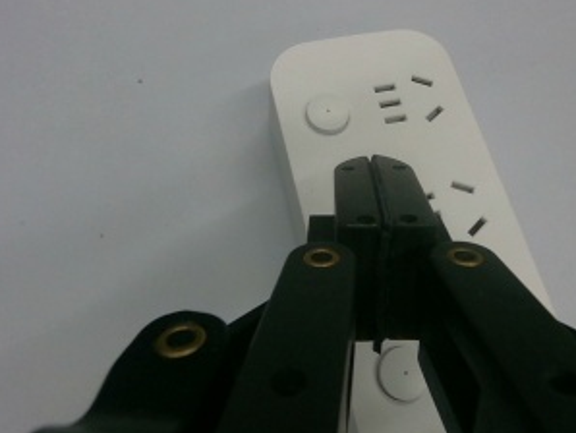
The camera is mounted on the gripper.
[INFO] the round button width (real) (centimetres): 1.4
